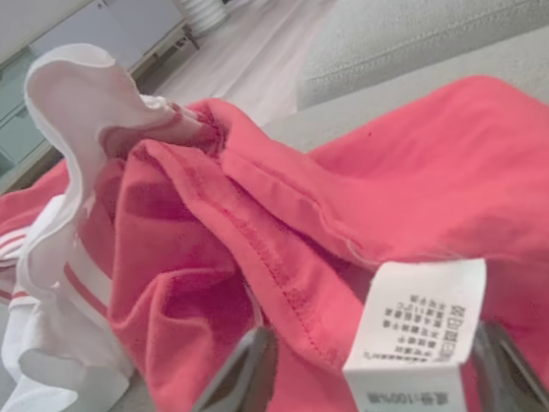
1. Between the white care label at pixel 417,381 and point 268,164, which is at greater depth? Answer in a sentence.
In terms of distance to the camera, between the white care label at pixel 417,381 and point 268,164 the larger belongs to point 268,164.
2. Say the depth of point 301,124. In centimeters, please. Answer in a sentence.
Seen from the camera, point 301,124 lies at a depth of 35.9 cm.
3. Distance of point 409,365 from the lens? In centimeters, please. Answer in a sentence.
Judging by eye, point 409,365 is 9.1 cm from the camera.
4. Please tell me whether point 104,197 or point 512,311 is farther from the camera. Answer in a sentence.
Depth comparison of point 104,197 and point 512,311: the farther is point 104,197.
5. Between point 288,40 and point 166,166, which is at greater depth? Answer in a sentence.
From the camera's viewpoint, the farther of point 288,40 and point 166,166 is point 288,40.
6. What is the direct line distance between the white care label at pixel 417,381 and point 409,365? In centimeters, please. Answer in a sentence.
Taking depth into account, the white care label at pixel 417,381 and point 409,365 are 0.4 cm apart.
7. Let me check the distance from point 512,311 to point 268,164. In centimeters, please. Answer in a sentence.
The real-world distance between point 512,311 and point 268,164 is approximately 9.5 cm.
